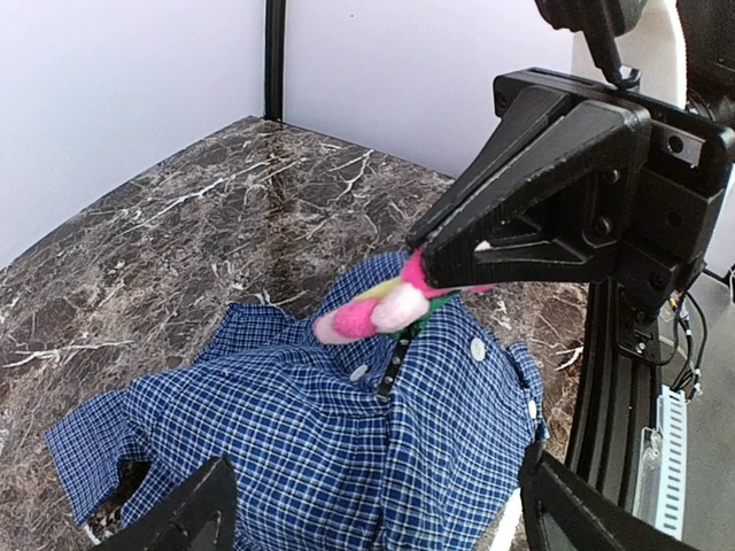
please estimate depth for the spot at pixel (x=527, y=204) about 10.5 cm
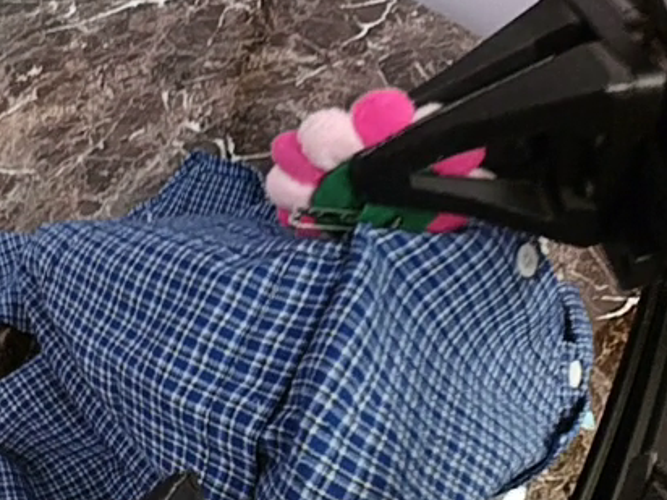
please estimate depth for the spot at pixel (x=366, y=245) about 17.1 cm
